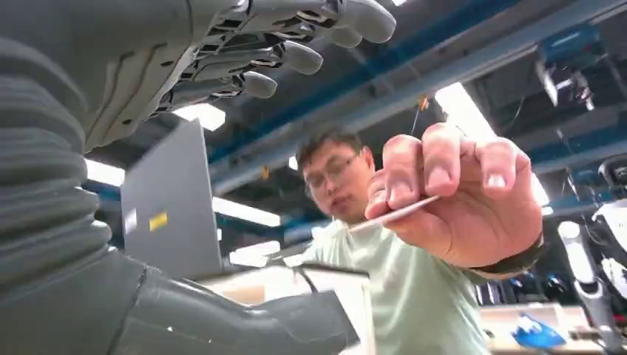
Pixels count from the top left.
(1) What is the depth value of pixel (622, 193)?
Solution: 172 cm.
